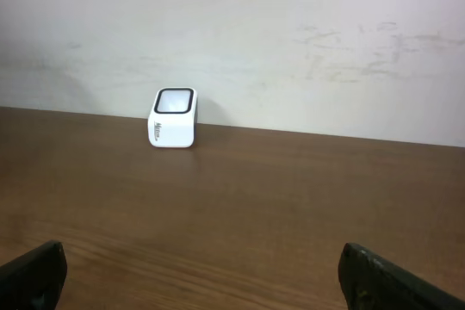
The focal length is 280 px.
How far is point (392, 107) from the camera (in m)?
0.524
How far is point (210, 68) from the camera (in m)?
0.591
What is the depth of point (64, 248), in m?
0.333
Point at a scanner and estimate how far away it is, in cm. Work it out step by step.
Position in the image: (173, 118)
Endpoints: (148, 117), (196, 117)
Size in pixels = 196 - 148 = 48 px
True size ≈ 9.4 cm
Distance from the camera = focal length * true size / size in pixels = 280 * 9.4 / 48 = 54.8 cm
